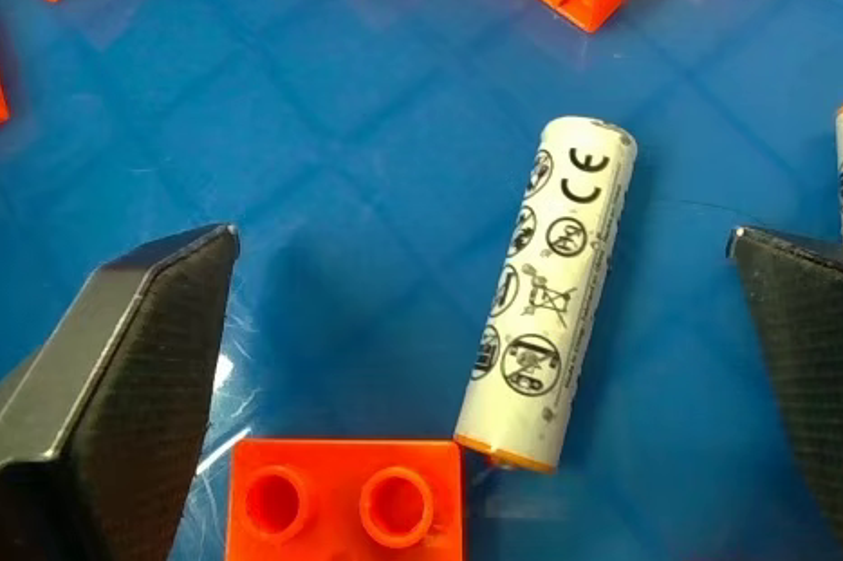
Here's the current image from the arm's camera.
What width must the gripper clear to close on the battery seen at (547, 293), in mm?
Approximately 14 millimeters.
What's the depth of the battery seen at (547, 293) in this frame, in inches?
3.8 inches.
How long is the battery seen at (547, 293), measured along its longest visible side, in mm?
50 millimeters.
